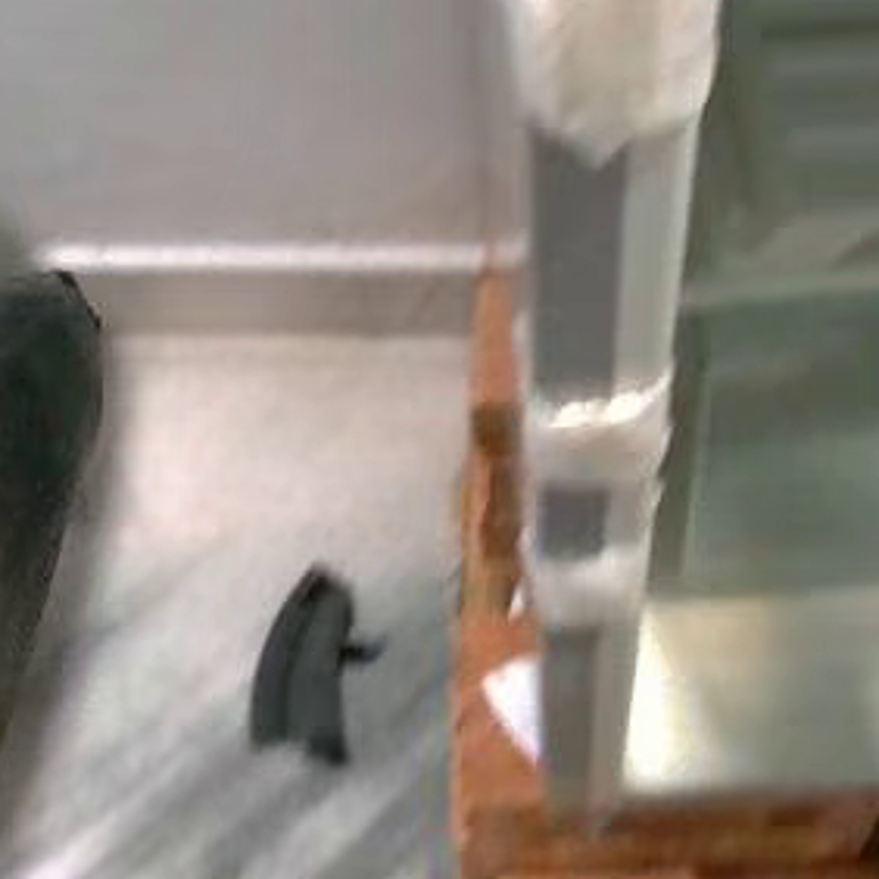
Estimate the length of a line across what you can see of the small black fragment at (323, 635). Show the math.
Real size ~ 11.2 cm
Endpoints: (292, 744), (341, 577)
Apparent size = sqrt((341 - 292)**2 + (744 - 577)**2) = 174 px
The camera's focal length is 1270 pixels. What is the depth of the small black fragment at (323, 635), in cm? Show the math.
Distance = focal length * real size / apparent size = 1270 * 11.2 / 174 = 81.7 cm
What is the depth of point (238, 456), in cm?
92.5
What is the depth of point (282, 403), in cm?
95.0
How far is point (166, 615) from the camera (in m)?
0.859
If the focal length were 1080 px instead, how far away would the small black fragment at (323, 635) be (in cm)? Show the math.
Distance = focal length * real size / apparent size = 1080 * 11.2 / 174 = 69.5 cm
